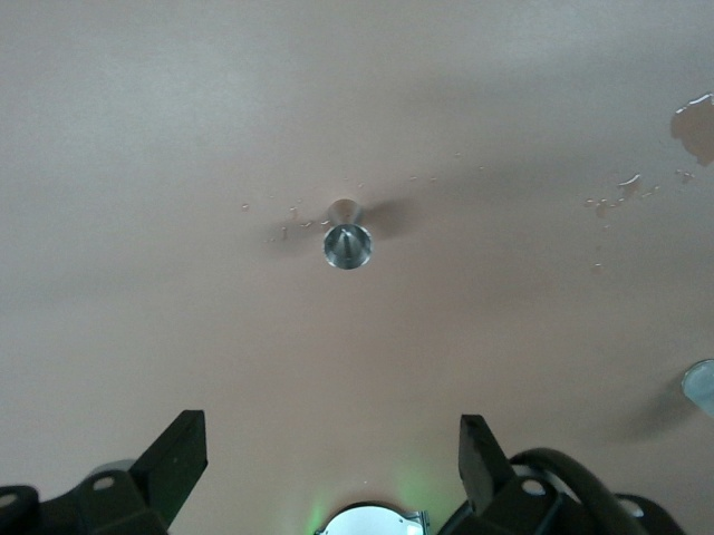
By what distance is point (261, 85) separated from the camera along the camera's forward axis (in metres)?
0.463

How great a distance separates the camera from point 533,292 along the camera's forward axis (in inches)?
22.82

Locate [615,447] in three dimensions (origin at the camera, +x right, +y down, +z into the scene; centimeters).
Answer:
(41.4, 28.5, 69.6)

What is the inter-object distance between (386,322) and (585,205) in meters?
0.292

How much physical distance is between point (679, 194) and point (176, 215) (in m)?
0.621

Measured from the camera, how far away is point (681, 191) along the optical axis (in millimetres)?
535

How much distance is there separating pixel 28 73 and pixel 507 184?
53.7cm

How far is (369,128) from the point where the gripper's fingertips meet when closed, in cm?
39.4

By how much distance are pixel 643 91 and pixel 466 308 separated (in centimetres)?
32.4

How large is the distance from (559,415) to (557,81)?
0.481m

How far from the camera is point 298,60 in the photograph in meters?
0.456

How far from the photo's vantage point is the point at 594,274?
1.883ft

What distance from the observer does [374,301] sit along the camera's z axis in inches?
22.54

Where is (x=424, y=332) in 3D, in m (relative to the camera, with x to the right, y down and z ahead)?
(0.088, 0.083, 0.595)

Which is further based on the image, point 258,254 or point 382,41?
point 258,254

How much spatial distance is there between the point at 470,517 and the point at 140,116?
51.3 cm

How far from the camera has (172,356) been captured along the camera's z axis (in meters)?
0.589

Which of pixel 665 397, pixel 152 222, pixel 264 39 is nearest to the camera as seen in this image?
pixel 264 39

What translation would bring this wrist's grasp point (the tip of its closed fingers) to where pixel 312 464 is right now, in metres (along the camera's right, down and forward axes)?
(-0.064, 0.240, 0.513)

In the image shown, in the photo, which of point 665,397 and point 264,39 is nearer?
point 264,39

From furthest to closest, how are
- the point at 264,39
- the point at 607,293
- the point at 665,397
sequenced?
the point at 665,397 → the point at 607,293 → the point at 264,39

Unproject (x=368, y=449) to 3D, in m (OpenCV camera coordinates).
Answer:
(0.013, 0.277, 0.672)

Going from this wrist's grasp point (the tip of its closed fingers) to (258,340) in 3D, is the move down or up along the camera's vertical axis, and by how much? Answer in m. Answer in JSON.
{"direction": "down", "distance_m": 0.030}

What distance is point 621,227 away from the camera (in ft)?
1.806

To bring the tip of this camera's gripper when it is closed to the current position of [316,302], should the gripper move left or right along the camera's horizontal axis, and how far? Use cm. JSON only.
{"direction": "left", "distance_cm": 4.7}

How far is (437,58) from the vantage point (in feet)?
1.518

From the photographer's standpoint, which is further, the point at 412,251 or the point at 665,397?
the point at 665,397
